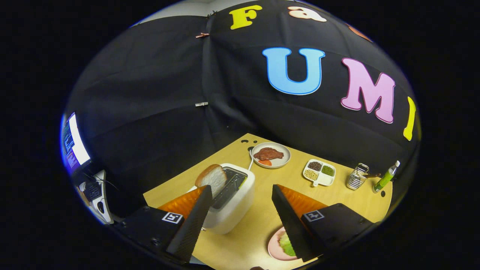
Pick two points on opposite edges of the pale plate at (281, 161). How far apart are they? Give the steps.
Actual span ≈ 21.1 cm
Opposite edges: (250, 153), (290, 157)
Span in pixels = √((290 − 250)² + (157 − 153)²) = 40 px
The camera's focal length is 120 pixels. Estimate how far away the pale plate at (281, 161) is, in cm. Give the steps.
Distance = focal length × actual span ÷ span in pixels = 120 × 21.1 ÷ 40 = 63.3 cm
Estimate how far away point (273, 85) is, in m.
0.61
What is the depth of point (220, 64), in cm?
72.3
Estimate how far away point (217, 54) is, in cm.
67.8
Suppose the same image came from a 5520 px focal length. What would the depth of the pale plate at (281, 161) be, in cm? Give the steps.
Distance = focal length × actual span ÷ span in pixels = 5520 × 21.1 ÷ 40 = 2911.8 cm
